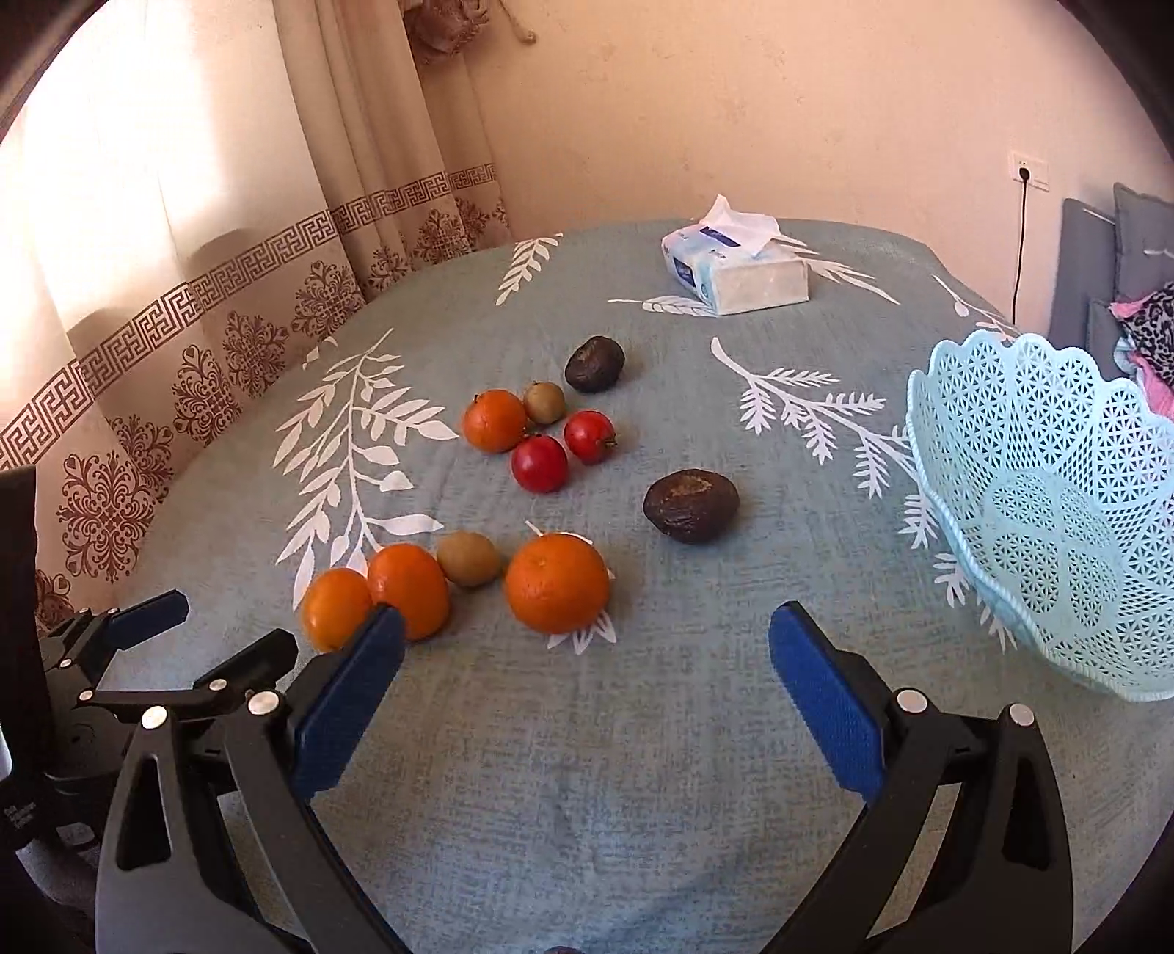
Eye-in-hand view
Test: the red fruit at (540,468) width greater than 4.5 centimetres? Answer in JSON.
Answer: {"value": false}
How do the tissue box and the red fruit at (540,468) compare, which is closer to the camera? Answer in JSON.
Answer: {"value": "red fruit"}
